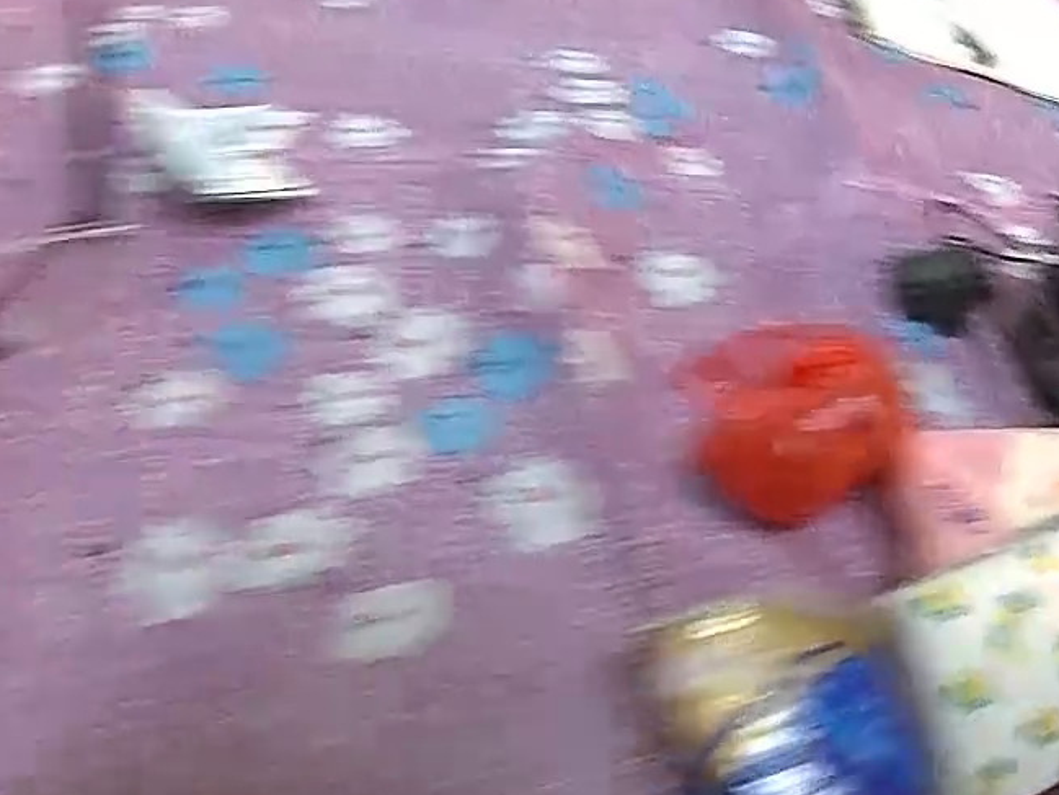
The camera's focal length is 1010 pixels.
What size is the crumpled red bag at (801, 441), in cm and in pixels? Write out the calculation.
Actual size ~ 5.1 cm
Endpoints: (796, 324), (805, 525)
Size in the image = sqrt((805 - 796)**2 + (525 - 324)**2) = 201 px
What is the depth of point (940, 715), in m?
0.193
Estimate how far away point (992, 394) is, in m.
0.291
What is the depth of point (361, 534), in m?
0.237
